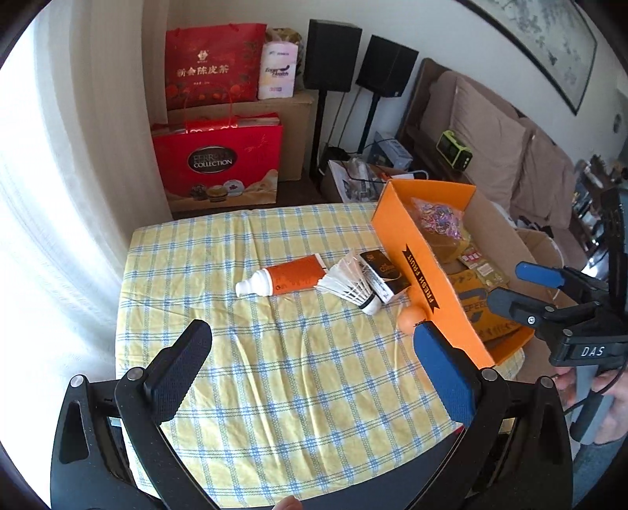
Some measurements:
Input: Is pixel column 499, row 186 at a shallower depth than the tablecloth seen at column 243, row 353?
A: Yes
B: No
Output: B
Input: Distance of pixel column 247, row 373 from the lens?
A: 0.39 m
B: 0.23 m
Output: B
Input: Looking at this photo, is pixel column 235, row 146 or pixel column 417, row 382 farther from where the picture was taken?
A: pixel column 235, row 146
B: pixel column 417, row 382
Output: A
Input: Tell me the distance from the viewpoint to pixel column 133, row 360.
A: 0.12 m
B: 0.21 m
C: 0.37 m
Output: B
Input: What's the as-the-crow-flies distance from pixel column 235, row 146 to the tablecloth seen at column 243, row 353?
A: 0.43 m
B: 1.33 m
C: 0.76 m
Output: A
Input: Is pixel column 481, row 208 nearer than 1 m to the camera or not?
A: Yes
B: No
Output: A
